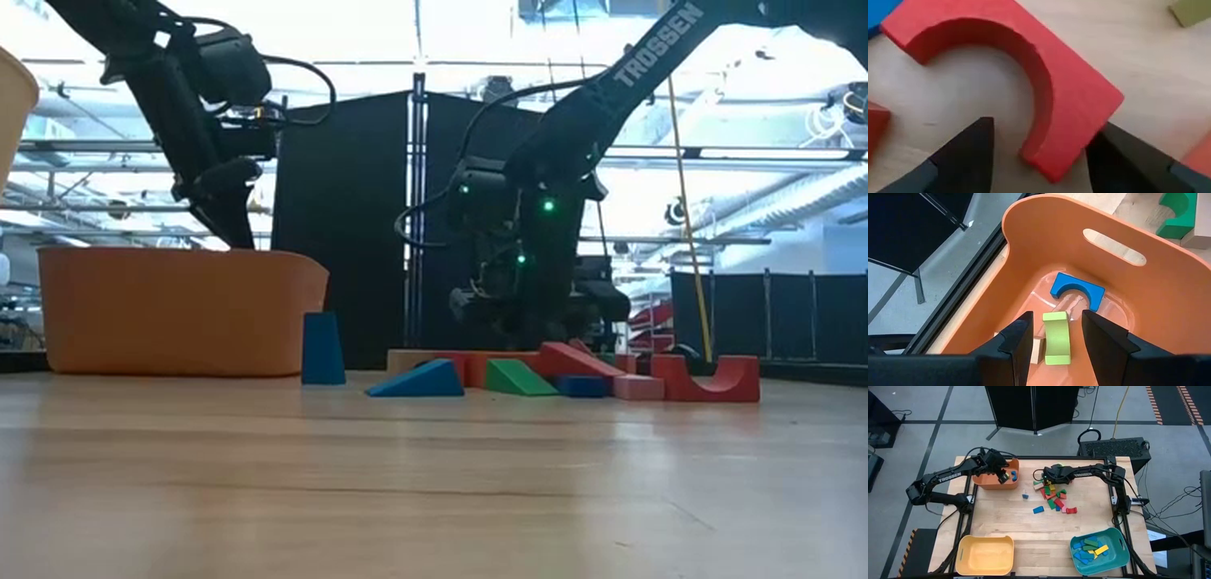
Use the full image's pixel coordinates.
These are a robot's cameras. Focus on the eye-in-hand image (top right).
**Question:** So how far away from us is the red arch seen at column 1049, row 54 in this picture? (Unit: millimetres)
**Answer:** It's about 84 mm away.

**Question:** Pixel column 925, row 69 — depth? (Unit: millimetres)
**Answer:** Somewhere near 110 mm.

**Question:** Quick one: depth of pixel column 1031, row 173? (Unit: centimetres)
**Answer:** That's 11.3 cm.

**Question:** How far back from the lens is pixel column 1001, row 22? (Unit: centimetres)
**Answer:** Roughly 8.3 cm.

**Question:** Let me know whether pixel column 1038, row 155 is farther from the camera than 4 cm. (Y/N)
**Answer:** Y

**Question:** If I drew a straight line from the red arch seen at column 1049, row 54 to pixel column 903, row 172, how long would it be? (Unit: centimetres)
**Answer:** About 6.2 cm apart.

